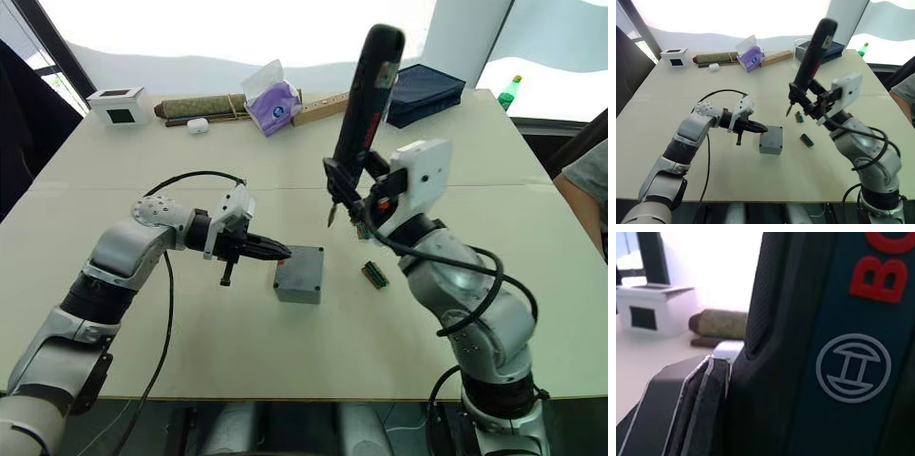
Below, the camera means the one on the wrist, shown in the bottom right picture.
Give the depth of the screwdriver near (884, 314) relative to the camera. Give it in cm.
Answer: 6.7
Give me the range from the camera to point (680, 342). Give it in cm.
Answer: 72.4
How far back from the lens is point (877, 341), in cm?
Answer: 6.8
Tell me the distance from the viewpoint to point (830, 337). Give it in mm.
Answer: 68
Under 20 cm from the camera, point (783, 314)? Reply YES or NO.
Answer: YES
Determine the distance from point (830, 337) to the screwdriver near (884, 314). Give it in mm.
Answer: 9
